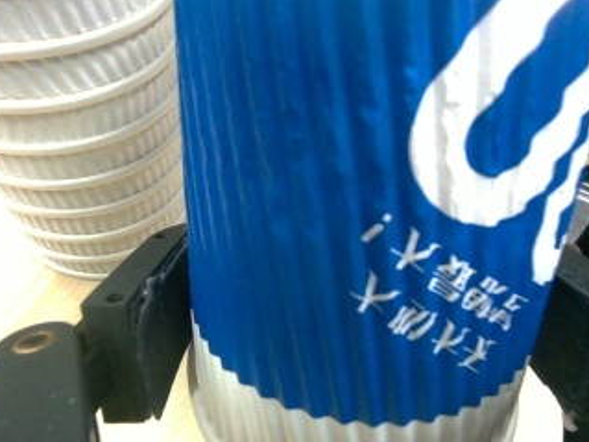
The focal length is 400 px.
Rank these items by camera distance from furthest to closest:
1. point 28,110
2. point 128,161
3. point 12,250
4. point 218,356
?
point 12,250 → point 128,161 → point 28,110 → point 218,356

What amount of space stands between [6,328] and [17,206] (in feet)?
0.183

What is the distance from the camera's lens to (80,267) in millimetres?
166

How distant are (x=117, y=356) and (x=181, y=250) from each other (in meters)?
0.024

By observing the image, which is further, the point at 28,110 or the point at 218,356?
the point at 28,110

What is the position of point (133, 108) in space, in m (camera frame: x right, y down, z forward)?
(-0.047, -0.033, 0.118)

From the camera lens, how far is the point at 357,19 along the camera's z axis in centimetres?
4.0

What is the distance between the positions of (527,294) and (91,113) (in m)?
0.110

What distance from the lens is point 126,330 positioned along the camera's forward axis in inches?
2.56

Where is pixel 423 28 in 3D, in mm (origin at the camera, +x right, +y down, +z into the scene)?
(13, -19, 39)

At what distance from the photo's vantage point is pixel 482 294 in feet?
0.171

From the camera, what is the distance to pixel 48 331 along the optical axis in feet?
0.210

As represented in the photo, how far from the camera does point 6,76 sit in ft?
0.308

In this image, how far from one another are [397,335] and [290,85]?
0.034 meters

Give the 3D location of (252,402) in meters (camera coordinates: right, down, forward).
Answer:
(-0.007, 0.028, 0.063)

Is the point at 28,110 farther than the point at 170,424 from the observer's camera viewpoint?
No

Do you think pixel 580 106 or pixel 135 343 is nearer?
pixel 580 106

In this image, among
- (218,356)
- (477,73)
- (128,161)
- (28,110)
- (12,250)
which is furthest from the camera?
(12,250)

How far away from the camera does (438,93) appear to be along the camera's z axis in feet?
0.137

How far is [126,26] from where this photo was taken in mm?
100

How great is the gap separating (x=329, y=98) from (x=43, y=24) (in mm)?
80

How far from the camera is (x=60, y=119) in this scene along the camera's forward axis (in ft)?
0.349
